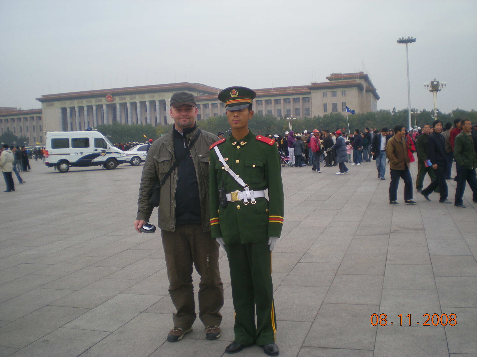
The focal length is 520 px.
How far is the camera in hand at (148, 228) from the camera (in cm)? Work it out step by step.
Endpoints: (139, 229), (156, 229)
Actual size ≈ 12.1 cm
Size in pixels = 156 − 139 = 17 px
Depth = focal length × actual size / size in pixels = 520 × 12.1 / 17 = 370.1 cm
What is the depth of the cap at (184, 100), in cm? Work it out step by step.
Endpoints: (170, 100), (194, 99)
Actual size ≈ 18.0 cm
Size in pixels = √((194 − 170)² + (100 − 99)²) = 24 px
Depth = focal length × actual size / size in pixels = 520 × 18.0 / 24 = 390.0 cm
